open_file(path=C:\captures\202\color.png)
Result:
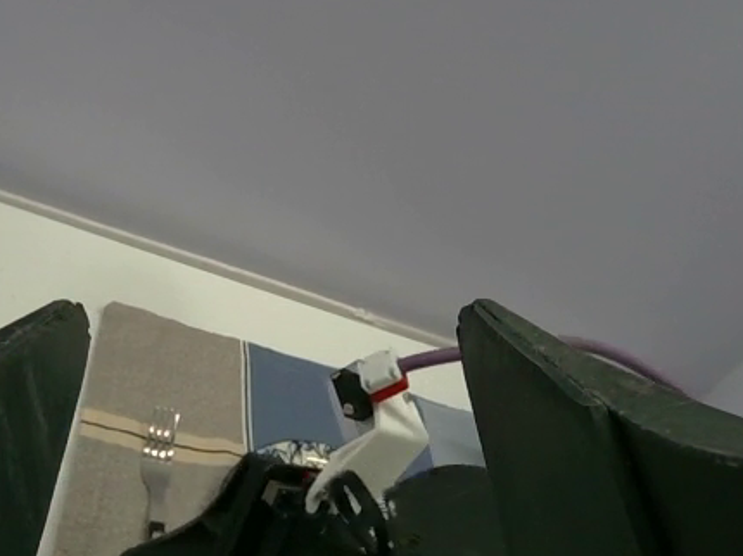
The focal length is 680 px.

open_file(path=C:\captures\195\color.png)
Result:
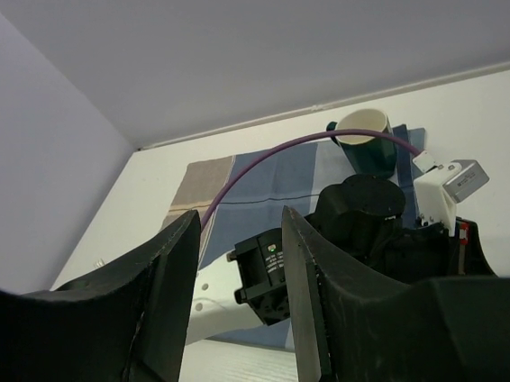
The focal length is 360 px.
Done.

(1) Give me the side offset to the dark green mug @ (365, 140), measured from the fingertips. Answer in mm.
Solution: 173 millimetres right
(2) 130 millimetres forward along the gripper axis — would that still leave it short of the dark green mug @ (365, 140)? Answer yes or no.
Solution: Yes
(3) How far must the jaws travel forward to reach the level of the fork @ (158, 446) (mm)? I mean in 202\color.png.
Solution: Approx. 136 millimetres
